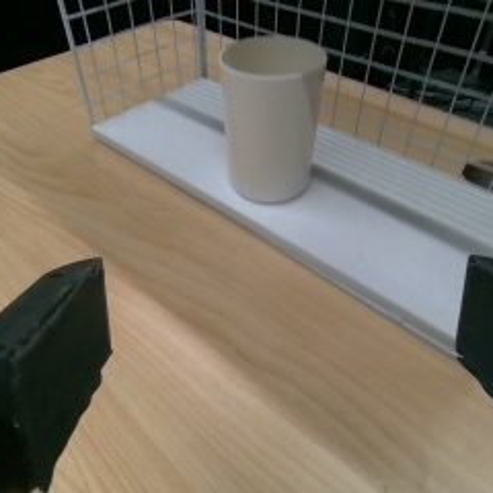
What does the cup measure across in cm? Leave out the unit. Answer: 6.4
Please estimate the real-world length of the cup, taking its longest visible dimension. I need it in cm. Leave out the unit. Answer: 11.9
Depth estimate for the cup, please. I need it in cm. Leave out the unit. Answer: 29.2
